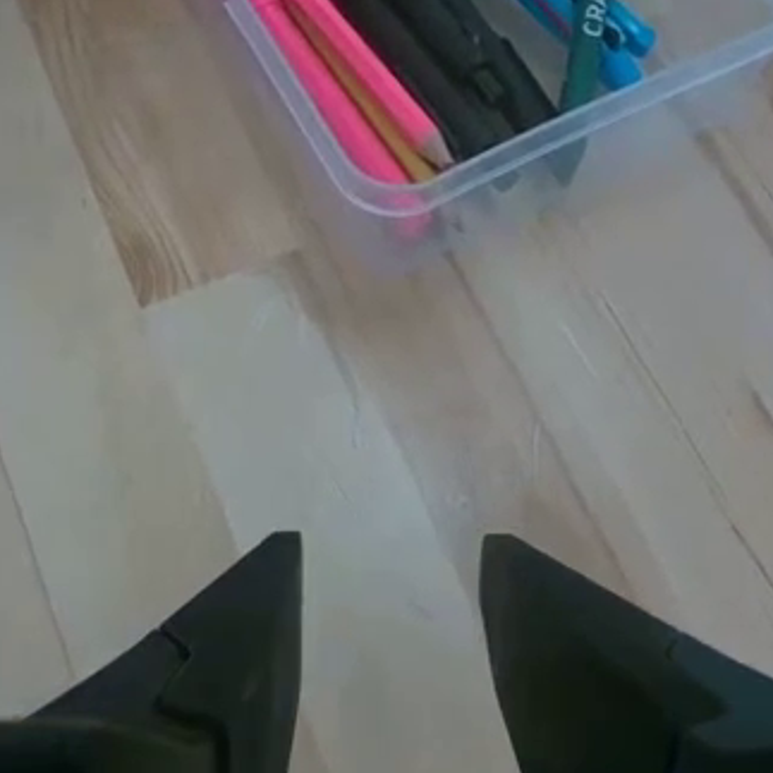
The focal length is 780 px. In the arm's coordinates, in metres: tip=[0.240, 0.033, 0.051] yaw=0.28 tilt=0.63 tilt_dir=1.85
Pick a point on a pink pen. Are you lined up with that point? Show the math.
Pink pen: pixel (300, 53)
Where the gripper would land, going straight down: (369, 596)
Error right in the image ≈ -0.017 m
Error up in the image ≈ 0.140 m
Image right, in the arm's axes = (cos(yaw), sin(yaw)) = (cos(0.28), sin(0.28)) = (0.961, 0.276)
Image up, in the arm's axes = (-sin(yaw), cos(yaw)) = (-0.276, 0.961)
Move = error right × image right + error up × image up = -0.017 × (0.961, 0.276) + 0.140 × (-0.276, 0.961) = (-0.055, 0.130) m
New position = tip + move = (0.240, 0.033) + (-0.055, 0.130) = (0.185, 0.163) m
Distance to move = √((-0.055)² + 0.130²) = 0.141 m
Lined up (within 0.02 m)? 0.141 ≥ 0.02, so no
